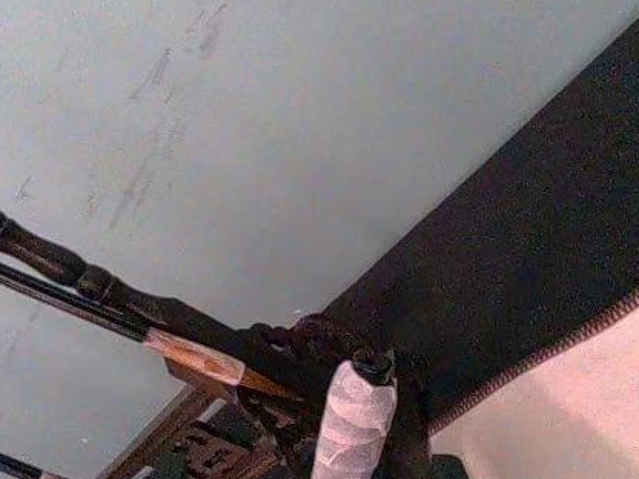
Input: What's the z-distance of the spot at pixel 74,163 from the camera?
Options: 52.5 centimeters | 37.4 centimeters
Output: 37.4 centimeters
Input: In this photo, does the spot at pixel 510,212 lie less than 60 centimeters from the point the shot was taken from?
Options: Yes | No
Output: Yes
Input: What's farther from the viewpoint: the spot at pixel 596,134 or the spot at pixel 518,464?
Options: the spot at pixel 596,134 | the spot at pixel 518,464
Output: the spot at pixel 596,134
Input: How far does the camera sit from the spot at pixel 332,370?
Options: 25.9 centimeters | 41.4 centimeters
Output: 25.9 centimeters
Input: Out of the spot at pixel 595,49 and the spot at pixel 5,188, which is closer in?
Options: the spot at pixel 595,49 | the spot at pixel 5,188
Output: the spot at pixel 595,49
Input: Estimate the real-world distance between the spot at pixel 332,370 and the spot at pixel 510,212.
Options: 12.4 centimeters | 6.0 centimeters
Output: 12.4 centimeters
